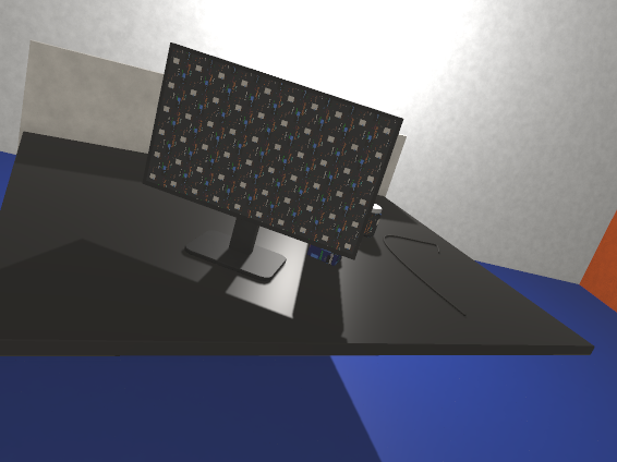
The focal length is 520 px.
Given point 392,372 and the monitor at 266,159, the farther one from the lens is point 392,372.
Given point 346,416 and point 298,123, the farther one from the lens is point 346,416.
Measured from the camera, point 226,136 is 1.2 m away.
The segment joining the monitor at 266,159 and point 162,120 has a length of 0.3 m.
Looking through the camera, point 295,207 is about 1.2 m away.
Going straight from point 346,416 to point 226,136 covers 1.5 m.
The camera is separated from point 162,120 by 1.2 m.
